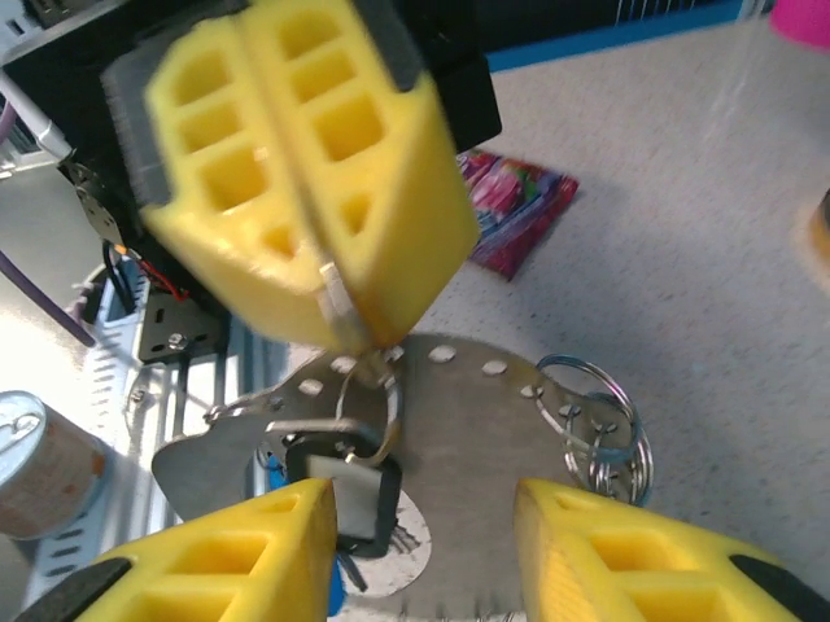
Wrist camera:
Which way must you shift to be aligned with the can: left or right? Answer in JSON.
=> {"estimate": "left"}
How much farther forward along the gripper's axis is the can than the fingertips, in cm? Answer in JSON.
=> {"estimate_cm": 16.1}
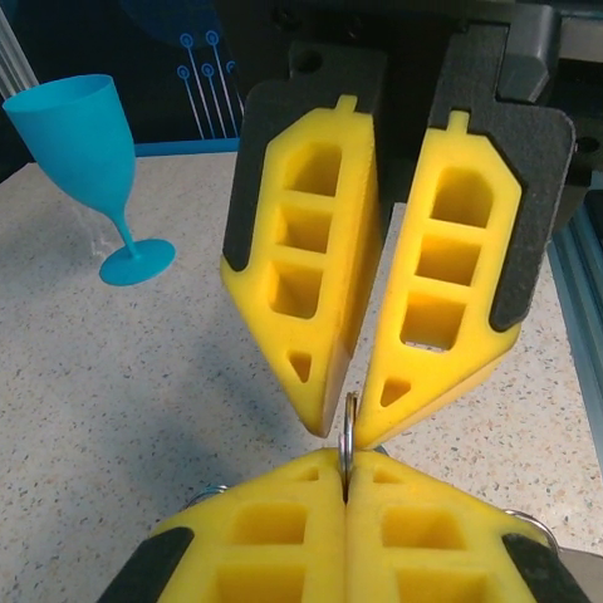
Which way must you shift to be aligned with the blue goblet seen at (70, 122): left or right? Answer in JSON.
=> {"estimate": "left"}
How much farther forward along the gripper's axis is the blue goblet than the fingertips, in cm? Answer in JSON.
=> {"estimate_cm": 30.7}
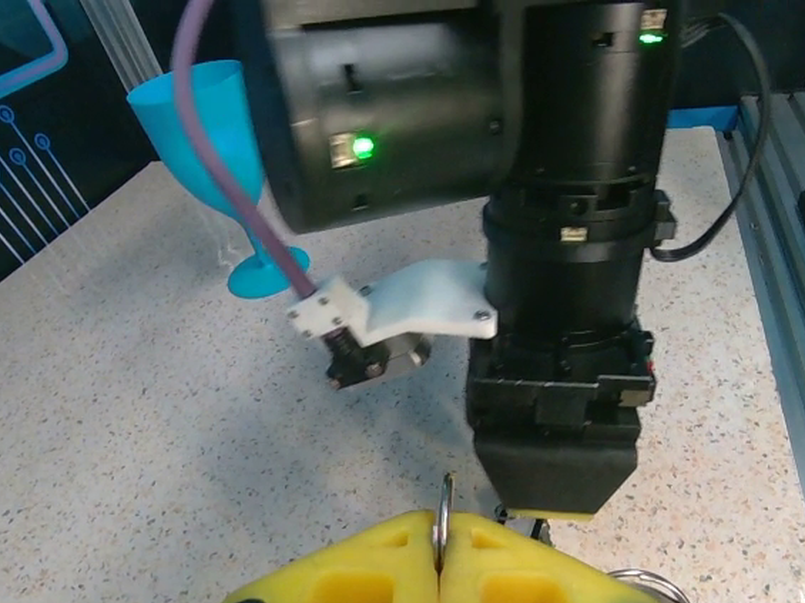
Which way must you shift to be aligned with the blue cup: left or right? Answer in JSON.
=> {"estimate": "left"}
How much farther forward along the gripper's axis is the blue cup than the fingertips, in cm? Answer in JSON.
=> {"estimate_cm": 32.8}
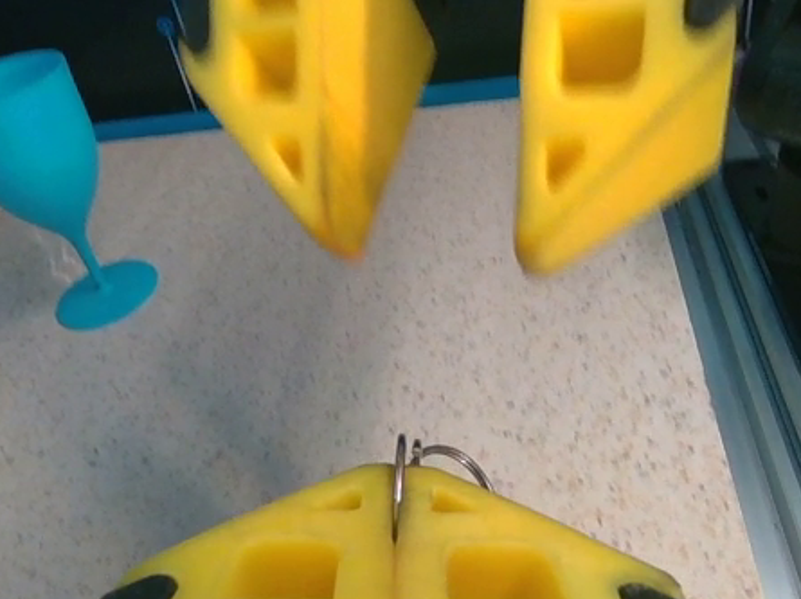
Which way must you shift to be aligned with the blue goblet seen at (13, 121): left or right? Answer in JSON.
=> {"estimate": "left"}
How much farther forward along the gripper's axis is the blue goblet than the fingertips, in cm? Answer in JSON.
=> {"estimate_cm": 30.4}
